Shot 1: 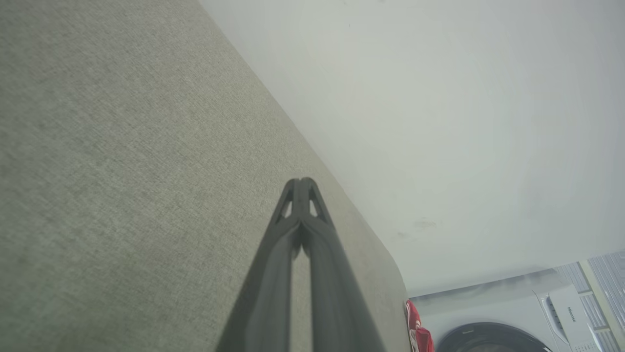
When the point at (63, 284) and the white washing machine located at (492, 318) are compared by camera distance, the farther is the white washing machine located at (492, 318).
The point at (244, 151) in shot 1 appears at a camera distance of 26.5 centimetres.
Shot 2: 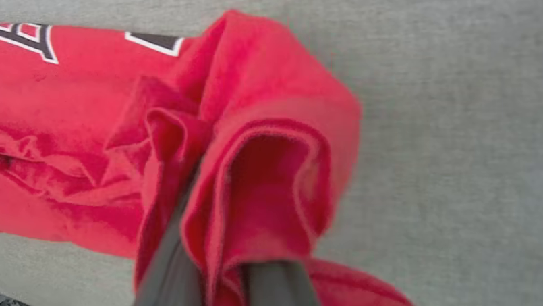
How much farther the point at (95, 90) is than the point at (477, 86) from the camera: 3.6 centimetres.
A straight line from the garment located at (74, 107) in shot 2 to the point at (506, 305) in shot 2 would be 23.6 centimetres long.
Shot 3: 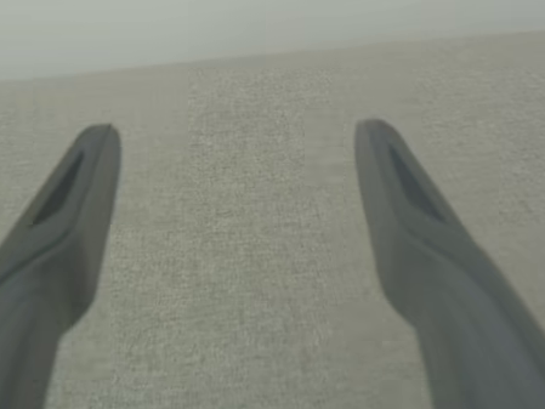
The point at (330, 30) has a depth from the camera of 59.3 centimetres.
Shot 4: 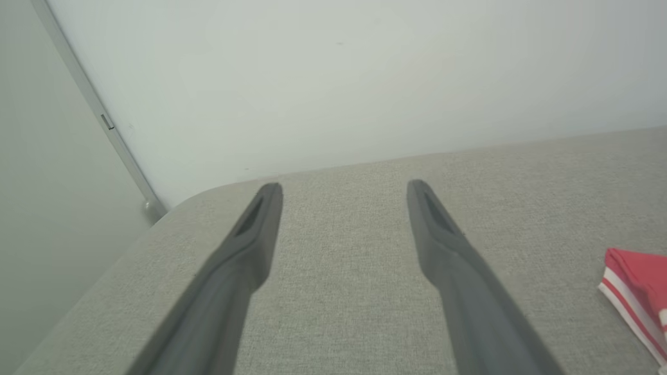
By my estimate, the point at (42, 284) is 59.8 centimetres from the camera.
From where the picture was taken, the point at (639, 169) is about 29.7 centimetres away.
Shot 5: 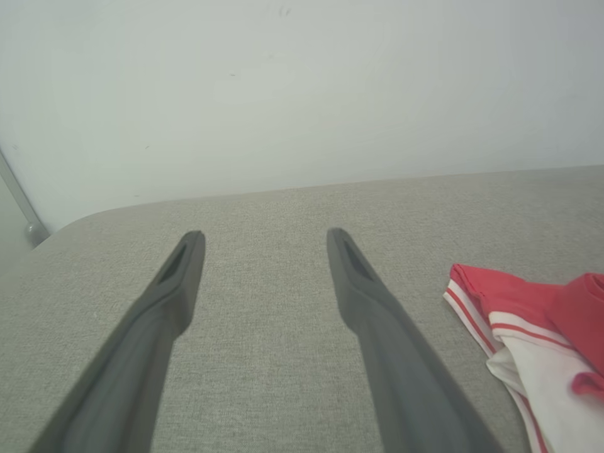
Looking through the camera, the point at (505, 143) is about 64.6 centimetres away.
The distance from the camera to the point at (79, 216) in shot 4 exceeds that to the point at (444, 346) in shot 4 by 46.7 centimetres.
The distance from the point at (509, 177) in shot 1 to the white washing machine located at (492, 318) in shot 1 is 74.2 centimetres.
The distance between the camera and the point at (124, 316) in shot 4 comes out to 31.9 centimetres.
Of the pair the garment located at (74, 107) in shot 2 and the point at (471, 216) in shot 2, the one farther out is the garment located at (74, 107) in shot 2.
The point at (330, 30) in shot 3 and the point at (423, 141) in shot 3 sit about 31.8 centimetres from each other.
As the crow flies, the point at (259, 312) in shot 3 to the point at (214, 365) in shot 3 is 2.7 centimetres.
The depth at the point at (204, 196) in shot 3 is 28.7 centimetres.
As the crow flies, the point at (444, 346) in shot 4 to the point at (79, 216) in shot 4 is 75.6 centimetres.
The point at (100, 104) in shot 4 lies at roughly 72.5 centimetres from the camera.
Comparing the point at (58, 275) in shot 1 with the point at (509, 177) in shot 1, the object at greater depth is the point at (509, 177) in shot 1.
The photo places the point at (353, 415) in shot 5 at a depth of 19.6 centimetres.
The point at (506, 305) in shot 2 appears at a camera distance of 14.8 centimetres.
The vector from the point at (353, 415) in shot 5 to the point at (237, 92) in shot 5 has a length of 56.3 centimetres.
